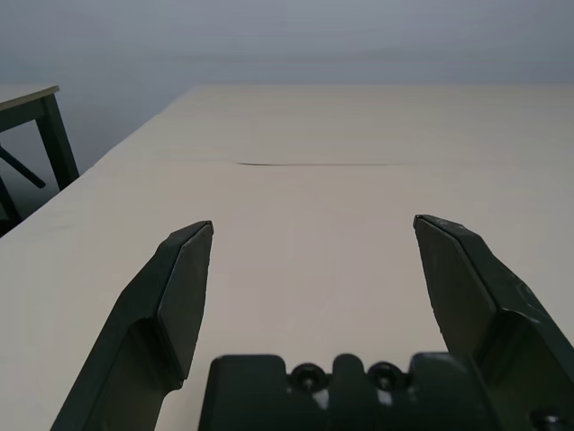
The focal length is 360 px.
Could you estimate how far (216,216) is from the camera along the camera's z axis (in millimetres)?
310

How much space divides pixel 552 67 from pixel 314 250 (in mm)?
822

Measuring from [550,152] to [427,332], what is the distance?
38.2cm

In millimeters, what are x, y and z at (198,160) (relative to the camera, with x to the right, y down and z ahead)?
(-104, -66, 421)

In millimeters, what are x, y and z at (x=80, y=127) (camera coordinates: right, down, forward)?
(-565, -241, 970)

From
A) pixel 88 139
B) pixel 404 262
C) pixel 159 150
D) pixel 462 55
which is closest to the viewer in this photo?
pixel 404 262

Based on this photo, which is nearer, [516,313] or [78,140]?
[516,313]

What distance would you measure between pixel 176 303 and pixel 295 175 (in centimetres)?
30.9

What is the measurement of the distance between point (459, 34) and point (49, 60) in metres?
0.965

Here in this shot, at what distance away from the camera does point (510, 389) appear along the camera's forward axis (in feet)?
0.251

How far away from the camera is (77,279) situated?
235 millimetres

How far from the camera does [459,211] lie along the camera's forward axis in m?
0.326

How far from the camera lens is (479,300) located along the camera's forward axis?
0.082 metres

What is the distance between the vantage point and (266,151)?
1.453 ft

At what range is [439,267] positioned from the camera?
105 millimetres

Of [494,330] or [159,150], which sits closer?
[494,330]

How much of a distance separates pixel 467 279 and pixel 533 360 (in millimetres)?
22

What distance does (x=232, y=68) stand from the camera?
831 mm

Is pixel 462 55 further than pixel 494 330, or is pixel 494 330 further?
pixel 462 55

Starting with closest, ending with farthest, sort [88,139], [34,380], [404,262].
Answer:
[34,380] → [404,262] → [88,139]

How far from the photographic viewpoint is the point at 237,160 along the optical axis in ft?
1.378

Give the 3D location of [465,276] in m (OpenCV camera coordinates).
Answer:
(0.045, 0.015, 0.089)

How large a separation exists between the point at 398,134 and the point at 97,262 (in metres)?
0.414
